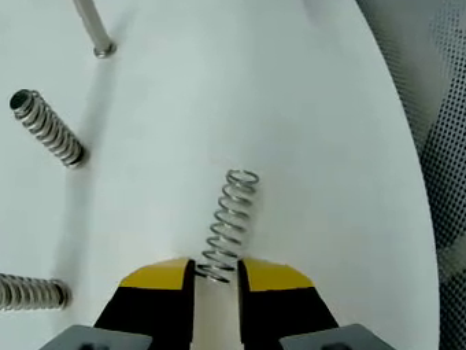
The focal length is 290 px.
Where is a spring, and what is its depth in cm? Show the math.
Position in the image: (229, 229)
Endpoints: (215, 220), (247, 231)
Size in the image = √((247 - 215)² + (231 - 220)²) = 34 px
Actual size ≈ 1.6 cm
Distance from the camera = focal length · actual size / size in the image = 290 · 1.6 / 34 = 13.6 cm
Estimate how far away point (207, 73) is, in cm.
17.6
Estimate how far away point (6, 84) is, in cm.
18.9
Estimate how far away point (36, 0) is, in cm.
24.6
